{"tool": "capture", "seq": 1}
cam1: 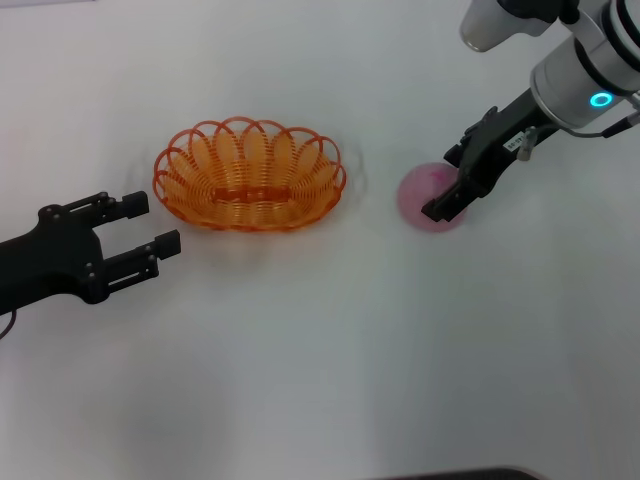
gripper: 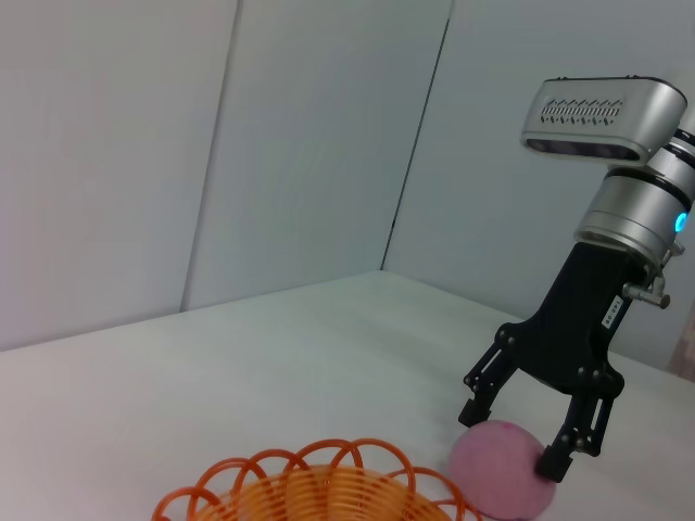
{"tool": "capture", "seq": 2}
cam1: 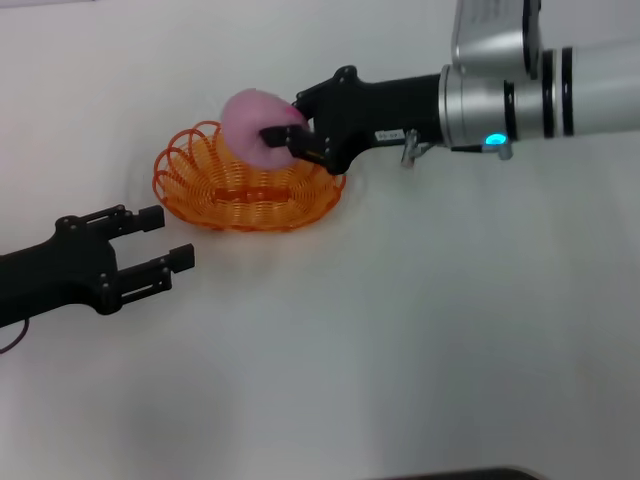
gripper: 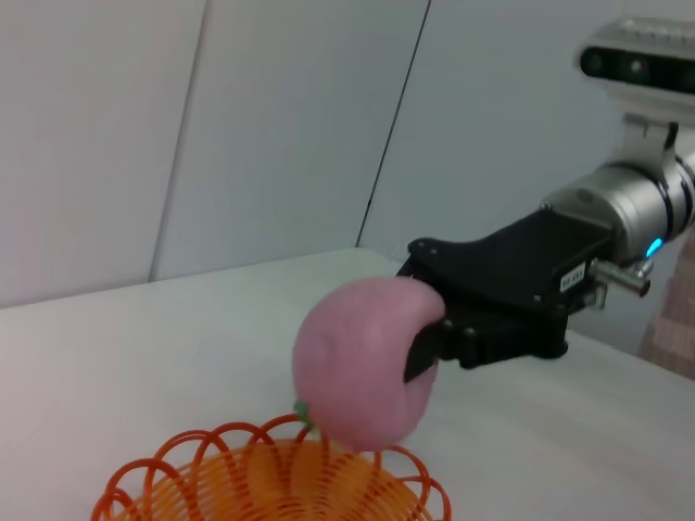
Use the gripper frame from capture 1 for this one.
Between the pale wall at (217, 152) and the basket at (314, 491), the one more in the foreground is the basket.
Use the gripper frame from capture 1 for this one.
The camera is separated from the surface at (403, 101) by 83.0 cm.
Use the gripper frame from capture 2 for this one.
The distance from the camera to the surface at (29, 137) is 43.9 cm.
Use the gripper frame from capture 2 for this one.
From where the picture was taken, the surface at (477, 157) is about 84.6 cm away.
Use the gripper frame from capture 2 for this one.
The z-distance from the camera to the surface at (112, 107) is 48.6 cm.
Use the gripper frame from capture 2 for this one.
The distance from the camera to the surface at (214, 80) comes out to 56.5 cm.
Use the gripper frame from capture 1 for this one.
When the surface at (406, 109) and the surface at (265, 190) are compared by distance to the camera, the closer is the surface at (265, 190).
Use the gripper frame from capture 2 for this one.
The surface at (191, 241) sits 61.6 cm from the camera.
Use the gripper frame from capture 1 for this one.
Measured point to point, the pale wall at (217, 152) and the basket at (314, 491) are 32.7 cm apart.
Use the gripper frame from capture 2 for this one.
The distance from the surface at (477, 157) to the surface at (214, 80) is 39.9 cm.
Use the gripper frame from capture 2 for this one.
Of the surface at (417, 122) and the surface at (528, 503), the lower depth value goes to the surface at (528, 503).
